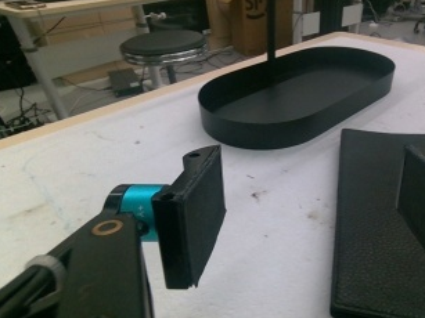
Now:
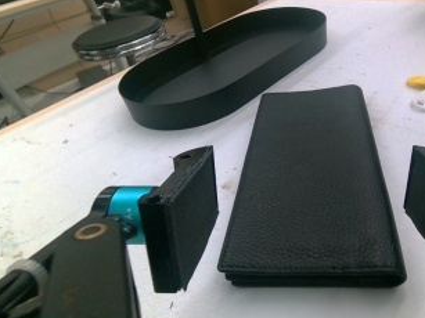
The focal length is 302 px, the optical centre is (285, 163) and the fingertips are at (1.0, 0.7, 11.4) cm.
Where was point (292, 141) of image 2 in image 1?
[382, 182]
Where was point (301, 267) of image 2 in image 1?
[420, 317]
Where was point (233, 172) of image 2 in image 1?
[317, 202]
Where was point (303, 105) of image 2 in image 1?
[386, 146]
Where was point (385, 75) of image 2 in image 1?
out of view
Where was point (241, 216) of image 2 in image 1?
[347, 252]
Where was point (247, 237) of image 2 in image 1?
[356, 275]
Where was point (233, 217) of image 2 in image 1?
[337, 252]
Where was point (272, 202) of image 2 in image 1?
[375, 242]
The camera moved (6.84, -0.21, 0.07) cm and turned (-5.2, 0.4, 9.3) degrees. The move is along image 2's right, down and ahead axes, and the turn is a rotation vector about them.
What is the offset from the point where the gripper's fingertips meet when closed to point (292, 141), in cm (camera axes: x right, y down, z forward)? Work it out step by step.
In image 1: (382, 182)
Lens distortion: small
Corrected for the turn = (382, 182) rotated by (5.2, -0.4, -9.3) degrees = (379, 139)
Shift in x = 379 - 292 = 87 px
Pixels from centre = 379 - 285 = 94 px
Depth = (focal length * move right - pixels from centre * move ahead) / shift = (302 * 6.84 - 94 * 0.07) / 87 = (2065.68 - 6.58) / 87 = 2059.1 / 87 = 23.7 cm
Right of the camera = (x - centre x) * depth / focal length = (292 - 285) * 23.7 / 302 = 0.5 cm
Down from the camera = (y - centre y) * depth / focal length = (141 - 163) * 23.7 / 302 = -1.7 cm
From the fingertips = (right, down, depth) - fingertips = (0.5, -1.7, 23.7) - (1.0, 0.7, 11.4) = (-0.5, -2.4, 12.3) cm
Is that point where the fingertips would close? no
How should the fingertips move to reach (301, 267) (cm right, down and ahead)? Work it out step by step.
In image 1: (420, 317)
Lens distortion: small
Corrected for the turn = (420, 317) rotated by (5.2, -0.4, -9.3) degrees = (433, 261)
Shift in x = 433 - 301 = 132 px
Pixels from centre = 433 - 285 = 148 px
Depth = (focal length * move right - pixels from centre * move ahead) / shift = (302 * 6.84 - 148 * 0.07) / 132 = (2065.68 - 10.36) / 132 = 2055.32 / 132 = 15.6 cm
Right of the camera = (x - centre x) * depth / focal length = (301 - 285) * 15.6 / 302 = 0.8 cm
Down from the camera = (y - centre y) * depth / focal length = (267 - 163) * 15.6 / 302 = 5.4 cm
From the fingertips = (right, down, depth) - fingertips = (0.8, 5.4, 15.6) - (1.0, 0.7, 11.4) = (-0.2, 4.7, 4.2) cm
Is that point where the fingertips would close? no
